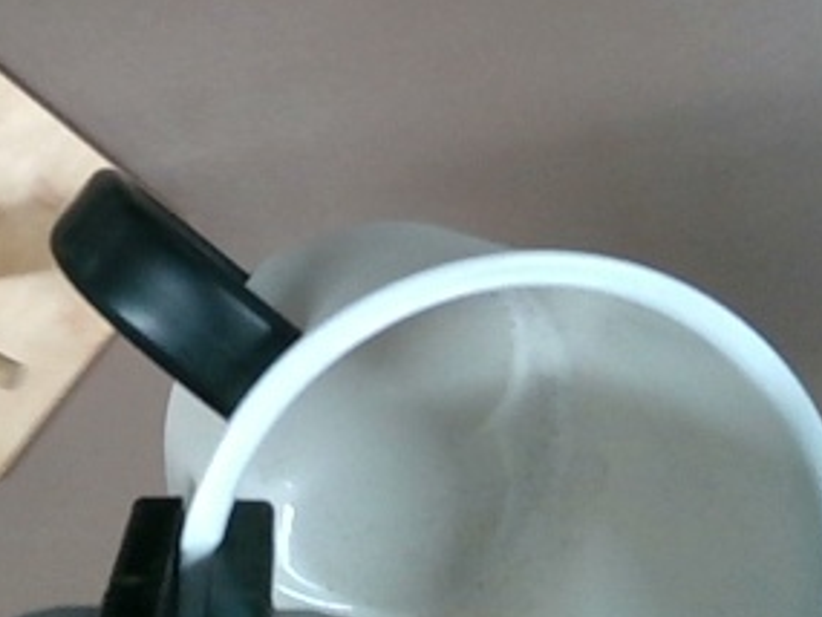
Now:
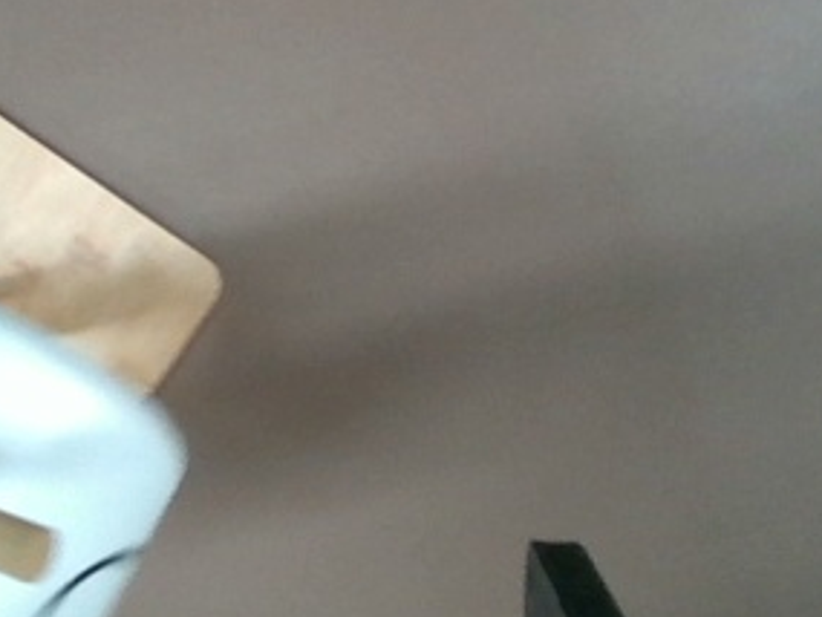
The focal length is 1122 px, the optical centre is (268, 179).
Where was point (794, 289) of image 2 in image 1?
[801, 296]
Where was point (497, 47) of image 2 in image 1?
[496, 9]
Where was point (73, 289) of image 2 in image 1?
[32, 231]
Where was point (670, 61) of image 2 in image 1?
[687, 37]
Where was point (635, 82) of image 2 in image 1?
[646, 57]
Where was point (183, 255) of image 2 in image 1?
hidden
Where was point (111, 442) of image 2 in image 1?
moved
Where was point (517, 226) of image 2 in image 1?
[500, 203]
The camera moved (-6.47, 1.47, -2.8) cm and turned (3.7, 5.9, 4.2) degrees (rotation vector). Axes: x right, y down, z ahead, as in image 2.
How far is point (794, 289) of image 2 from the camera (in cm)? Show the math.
In image 1: (801, 296)
Lens distortion: small
With the camera's turn undone = (801, 296) rotated by (-3.7, -5.9, -4.2) degrees = (678, 329)
Parallax in x = 678 - 794 = -116 px
Pixels from centre = 678 - 268 = 410 px
Depth = (focal length × move right - pixels from centre × move ahead) / parallax = (1122 × (-6.47) - 410 × (-2.8)) / (-116) = (-7259.34 - (-1148)) / (-116) = -6111.34 / (-116) = 52.7 cm
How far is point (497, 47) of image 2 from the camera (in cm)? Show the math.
In image 1: (496, 9)
Lens distortion: small
With the camera's turn undone = (496, 9) rotated by (-3.7, -5.9, -4.2) degrees = (366, 73)
Parallax in x = 366 - 497 = -131 px
Pixels from centre = 366 - 268 = 98 px
Depth = (focal length × move right - pixels from centre × move ahead) / parallax = (1122 × (-6.47) - 98 × (-2.8)) / (-131) = (-7259.34 - (-274.4)) / (-131) = -6984.94 / (-131) = 53.3 cm
